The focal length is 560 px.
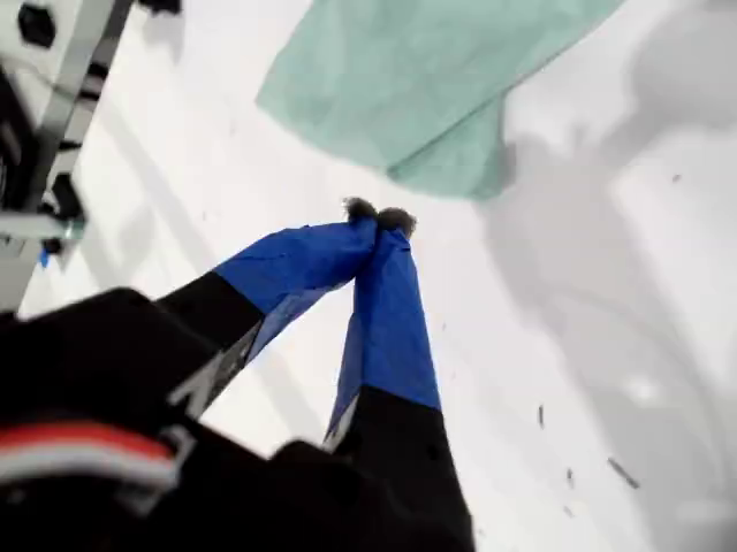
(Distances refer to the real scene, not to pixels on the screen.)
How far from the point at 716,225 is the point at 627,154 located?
0.178ft

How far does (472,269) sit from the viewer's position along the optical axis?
34.7 centimetres

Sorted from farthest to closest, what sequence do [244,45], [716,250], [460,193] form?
[244,45] > [460,193] > [716,250]

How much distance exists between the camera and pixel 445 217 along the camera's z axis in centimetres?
35.9

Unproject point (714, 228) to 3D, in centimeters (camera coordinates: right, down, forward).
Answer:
(16.1, -2.2, 26.2)

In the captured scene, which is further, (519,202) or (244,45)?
(244,45)

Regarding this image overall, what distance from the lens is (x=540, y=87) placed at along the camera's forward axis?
0.31m

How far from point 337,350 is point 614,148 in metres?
0.24

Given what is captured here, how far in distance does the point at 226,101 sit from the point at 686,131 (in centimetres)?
37.9

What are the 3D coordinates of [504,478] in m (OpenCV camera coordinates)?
(0.083, 0.120, 0.336)

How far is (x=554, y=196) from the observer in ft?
1.02

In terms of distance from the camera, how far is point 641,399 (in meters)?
0.28

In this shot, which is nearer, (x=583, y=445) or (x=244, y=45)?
(x=583, y=445)

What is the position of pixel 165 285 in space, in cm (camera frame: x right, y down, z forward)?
(-21.1, 1.0, 59.7)

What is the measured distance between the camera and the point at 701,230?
26.6 centimetres

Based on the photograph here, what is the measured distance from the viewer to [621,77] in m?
0.29

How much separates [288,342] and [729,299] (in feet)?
1.02

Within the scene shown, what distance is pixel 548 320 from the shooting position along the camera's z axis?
0.32 m

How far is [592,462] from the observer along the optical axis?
0.989 feet

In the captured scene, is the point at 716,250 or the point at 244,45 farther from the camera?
the point at 244,45

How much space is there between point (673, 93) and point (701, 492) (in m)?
0.19

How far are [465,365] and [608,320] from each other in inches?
3.62

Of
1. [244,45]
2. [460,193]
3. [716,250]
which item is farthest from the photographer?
[244,45]
